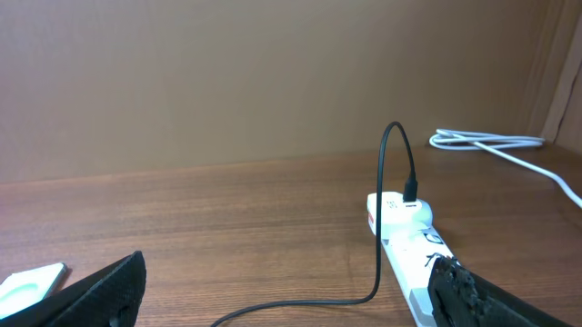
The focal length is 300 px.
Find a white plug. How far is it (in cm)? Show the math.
Position in the image: (413, 242)
Opposite edges: (392, 266), (445, 244)
Size in the image = √((445 − 392)² + (266 − 244)²) = 57 px
Actual size ≈ 6.7 cm
Distance = focal length × actual size / size in the image = 300 × 6.7 / 57 = 35.3 cm
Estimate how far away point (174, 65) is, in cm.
55.0
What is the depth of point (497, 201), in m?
0.43
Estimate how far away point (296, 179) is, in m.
0.55
